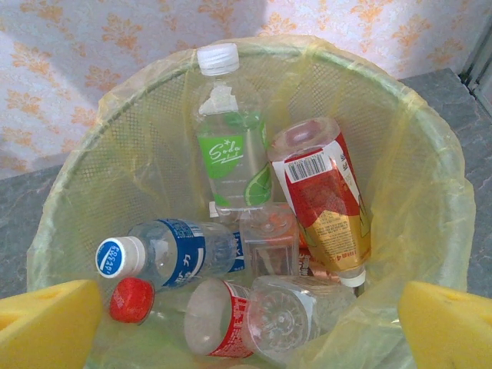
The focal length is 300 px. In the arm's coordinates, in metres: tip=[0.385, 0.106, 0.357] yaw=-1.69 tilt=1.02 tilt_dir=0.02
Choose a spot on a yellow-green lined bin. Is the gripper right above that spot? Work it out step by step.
Yellow-green lined bin: pixel (430, 138)
Going straight down, the gripper lands at: (296, 333)
Offset right in the image ≈ 0.095 m
Offset up in the image ≈ 0.093 m
Image right, in the arm's axes = (cos(yaw), sin(yaw)) = (cos(-1.69), sin(-1.69)) = (-0.119, -0.993)
Image up, in the arm's axes = (-sin(yaw), cos(yaw)) = (0.993, -0.119)
Move = offset right * image right + offset up * image up = 0.095 * (-0.119, -0.993) + 0.093 * (0.993, -0.119) = (0.081, -0.105) m
Goal = tip + move = (0.385, 0.106) + (0.081, -0.105) = (0.466, 0.001) m
Length of the move = sqrt(0.081^2 + (-0.105)^2) = 0.133 m
Lined up (within 0.02 m)? 0.133 >= 0.02, so no
